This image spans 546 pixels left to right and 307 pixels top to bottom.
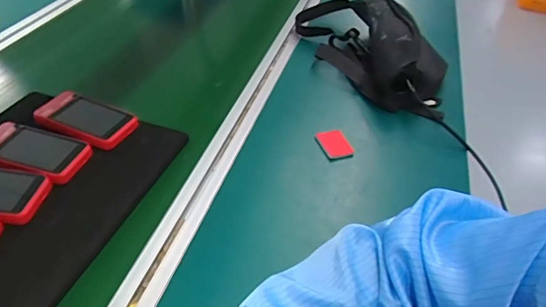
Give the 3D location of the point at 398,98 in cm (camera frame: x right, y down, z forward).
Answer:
(19.1, -8.3, 64.9)

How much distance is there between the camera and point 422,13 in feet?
3.324

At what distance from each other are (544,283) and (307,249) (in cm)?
24.9

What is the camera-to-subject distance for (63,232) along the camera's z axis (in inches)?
18.97

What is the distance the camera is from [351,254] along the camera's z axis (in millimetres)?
367

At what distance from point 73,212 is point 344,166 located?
32.8 centimetres

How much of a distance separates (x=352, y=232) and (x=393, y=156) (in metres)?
0.242

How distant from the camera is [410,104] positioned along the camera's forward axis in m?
0.656

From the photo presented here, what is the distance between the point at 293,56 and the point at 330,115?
0.193 m

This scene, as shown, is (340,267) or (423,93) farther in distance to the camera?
(423,93)

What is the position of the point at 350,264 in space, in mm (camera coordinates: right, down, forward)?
(64, 92, 357)

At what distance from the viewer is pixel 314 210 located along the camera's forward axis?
0.500 meters

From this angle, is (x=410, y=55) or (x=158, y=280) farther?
(x=410, y=55)

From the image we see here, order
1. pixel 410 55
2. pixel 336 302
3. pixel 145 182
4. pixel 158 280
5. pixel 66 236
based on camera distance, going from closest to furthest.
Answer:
pixel 336 302 < pixel 158 280 < pixel 66 236 < pixel 145 182 < pixel 410 55

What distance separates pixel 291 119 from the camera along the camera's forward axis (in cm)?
63.7

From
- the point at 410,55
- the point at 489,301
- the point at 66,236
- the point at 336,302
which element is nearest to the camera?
the point at 489,301

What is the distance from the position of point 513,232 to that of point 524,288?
36mm

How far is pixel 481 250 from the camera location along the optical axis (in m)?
0.294

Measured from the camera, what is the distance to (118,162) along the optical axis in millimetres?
548

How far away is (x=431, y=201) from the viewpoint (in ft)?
1.189

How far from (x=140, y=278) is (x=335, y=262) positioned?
0.668 ft

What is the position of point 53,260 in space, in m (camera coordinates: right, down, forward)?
(-0.229, 0.112, 0.462)

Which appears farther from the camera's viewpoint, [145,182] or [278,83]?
[278,83]
